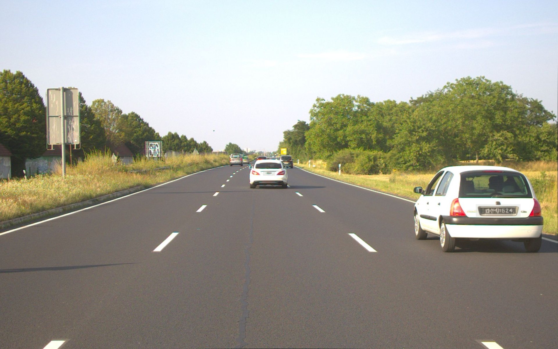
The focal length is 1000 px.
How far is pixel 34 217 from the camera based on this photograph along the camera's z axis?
2340cm

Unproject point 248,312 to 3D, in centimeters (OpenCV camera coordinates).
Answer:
(-29, 140, 991)

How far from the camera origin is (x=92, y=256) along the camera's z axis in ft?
50.6

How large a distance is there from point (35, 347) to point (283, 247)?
363 inches

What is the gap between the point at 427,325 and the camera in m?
9.23

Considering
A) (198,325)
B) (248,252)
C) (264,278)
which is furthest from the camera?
(248,252)

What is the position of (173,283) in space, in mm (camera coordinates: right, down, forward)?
(-1286, 1378, 12331)

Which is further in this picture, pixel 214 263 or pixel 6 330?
pixel 214 263

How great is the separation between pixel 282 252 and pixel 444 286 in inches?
179

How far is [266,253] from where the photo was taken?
1567 cm

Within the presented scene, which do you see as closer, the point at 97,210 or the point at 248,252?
the point at 248,252

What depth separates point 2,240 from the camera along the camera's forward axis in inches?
727

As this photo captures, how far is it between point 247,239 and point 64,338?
10427 mm

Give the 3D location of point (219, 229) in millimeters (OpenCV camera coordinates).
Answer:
(-1245, 1244, 21401)

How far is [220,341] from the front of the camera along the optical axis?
8.46 metres

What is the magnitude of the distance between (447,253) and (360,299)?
569 cm

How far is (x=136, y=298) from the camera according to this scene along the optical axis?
35.5 ft

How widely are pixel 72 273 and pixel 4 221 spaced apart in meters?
8.50

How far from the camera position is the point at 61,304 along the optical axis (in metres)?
10.5

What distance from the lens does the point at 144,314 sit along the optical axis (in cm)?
971

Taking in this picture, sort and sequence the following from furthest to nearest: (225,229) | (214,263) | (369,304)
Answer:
(225,229), (214,263), (369,304)

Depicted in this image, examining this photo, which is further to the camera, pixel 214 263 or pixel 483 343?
pixel 214 263

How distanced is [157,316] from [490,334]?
3.15m
